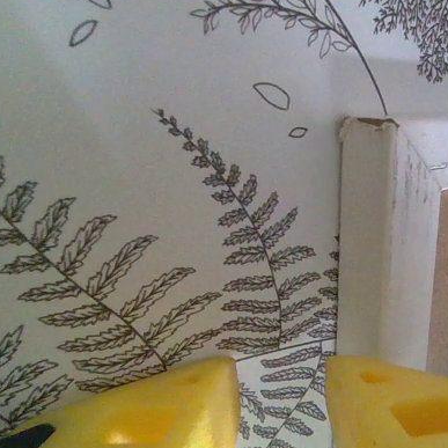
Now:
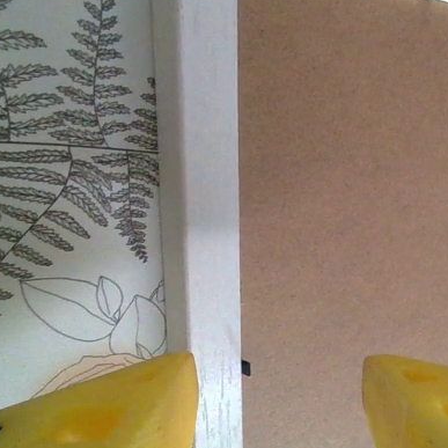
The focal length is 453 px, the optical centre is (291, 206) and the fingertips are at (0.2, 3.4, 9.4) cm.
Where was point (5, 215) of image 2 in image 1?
[267, 416]
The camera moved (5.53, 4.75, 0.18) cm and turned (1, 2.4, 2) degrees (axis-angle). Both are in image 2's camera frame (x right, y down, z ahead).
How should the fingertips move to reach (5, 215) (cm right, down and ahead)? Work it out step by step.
Match in image 1: (267, 416)
Lens distortion: small
With the camera's turn undone = (267, 416) rotated by (-1, -2.4, -2) degrees = (255, 427)
Parallax in x = 255 - 5 = 250 px
Pixels from centre = 255 - 291 = -36 px
Depth = (focal length · move right - pixels from centre · move ahead) / parallax = (453 · 5.53 - (-36) · 0.18) / 250 = (2505.09 - (-6.48)) / 250 = 2511.57 / 250 = 10.0 cm
Right of the camera = (x - centre x) · depth / focal length = (5 - 291) · 10.0 / 453 = -6.3 cm
Down from the camera = (y - centre y) · depth / focal length = (215 - 206) · 10.0 / 453 = 0.2 cm
From the fingertips = (right, down, depth) - fingertips = (-6.3, 0.2, 10.0) - (0.2, 3.4, 9.4) = (-6.5, -3.2, 0.6) cm
If I closed now, would that point be between the fingertips? no
